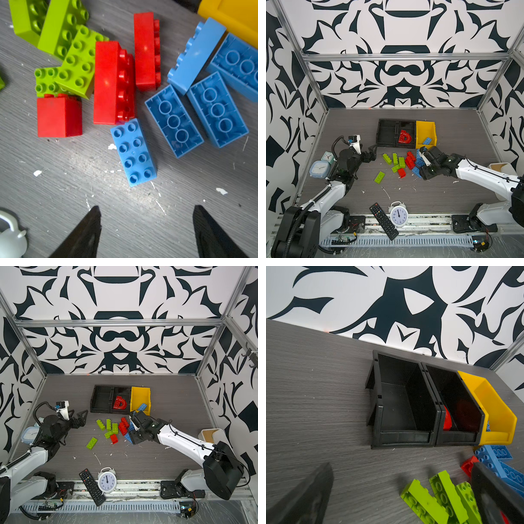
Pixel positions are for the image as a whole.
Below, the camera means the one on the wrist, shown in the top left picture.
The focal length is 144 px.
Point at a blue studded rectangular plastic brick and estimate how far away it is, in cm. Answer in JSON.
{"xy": [133, 152], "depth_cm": 15.5}
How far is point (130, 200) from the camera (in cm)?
17.6
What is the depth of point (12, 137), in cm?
18.8
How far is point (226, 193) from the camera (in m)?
0.17
